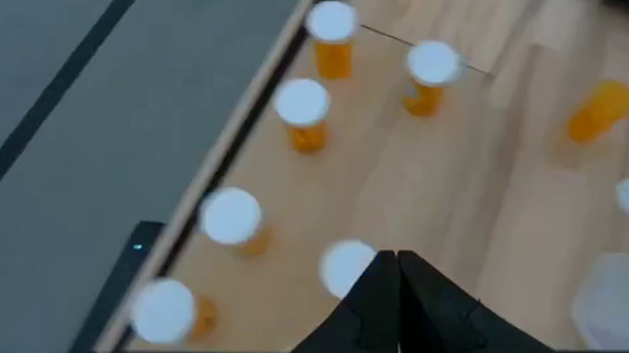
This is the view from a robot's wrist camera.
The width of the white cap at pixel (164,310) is 4.5 centimetres.
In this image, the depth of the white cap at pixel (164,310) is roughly 30.1 centimetres.
